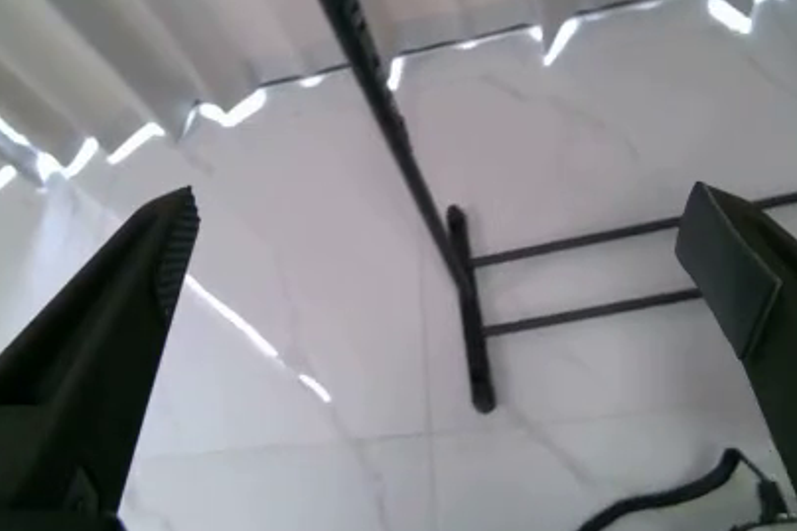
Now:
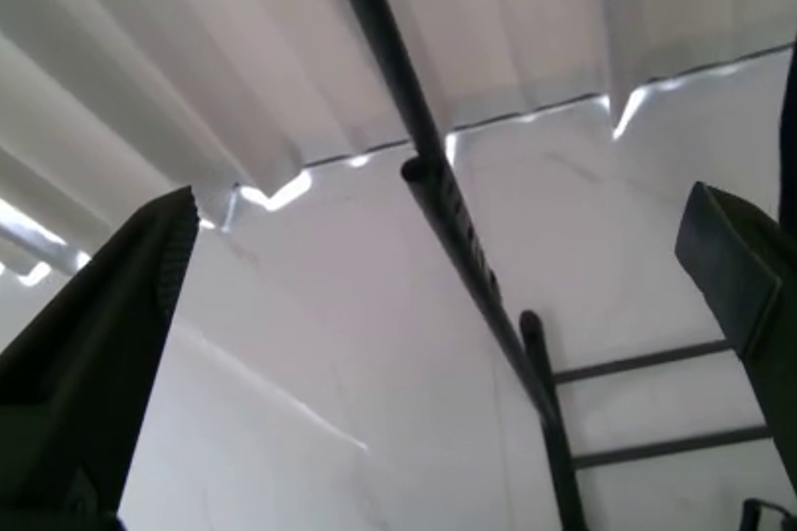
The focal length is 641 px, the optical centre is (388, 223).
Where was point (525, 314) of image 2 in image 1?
[451, 209]
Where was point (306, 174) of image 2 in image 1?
[261, 92]
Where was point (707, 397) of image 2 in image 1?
[607, 275]
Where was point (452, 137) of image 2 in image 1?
[398, 60]
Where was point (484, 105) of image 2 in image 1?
[427, 31]
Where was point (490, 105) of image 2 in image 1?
[432, 31]
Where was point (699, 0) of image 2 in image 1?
out of view
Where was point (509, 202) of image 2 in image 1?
[447, 117]
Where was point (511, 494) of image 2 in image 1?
[431, 360]
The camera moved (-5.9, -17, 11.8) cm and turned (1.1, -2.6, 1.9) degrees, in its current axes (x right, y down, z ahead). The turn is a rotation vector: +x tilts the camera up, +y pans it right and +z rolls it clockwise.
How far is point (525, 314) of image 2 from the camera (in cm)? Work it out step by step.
In image 1: (451, 209)
Lens distortion: small
With the camera's turn undone = (451, 209) rotated by (-1.1, 2.6, -1.9) degrees = (480, 219)
Disparity in y = 219 - 314 = -95 px
Pixels from centre = 219 - 223 = -4 px
Depth = (focal length · move down - pixels from centre · move ahead) / disparity = (641 · (-17) - (-4) · 11.8) / (-95) = (-10897 - (-47.2)) / (-95) = -10849.8 / (-95) = 114.2 cm
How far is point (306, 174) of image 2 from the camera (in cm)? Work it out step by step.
In image 1: (261, 92)
Lens distortion: small
With the camera's turn undone = (261, 92) rotated by (-1.1, 2.6, -1.9) degrees = (287, 110)
Disparity in y = 110 - 174 = -64 px
Pixels from centre = 110 - 223 = -113 px
Depth = (focal length · move down - pixels from centre · move ahead) / disparity = (641 · (-17) - (-113) · 11.8) / (-64) = (-10897 - (-1333.4)) / (-64) = -9563.6 / (-64) = 149.4 cm
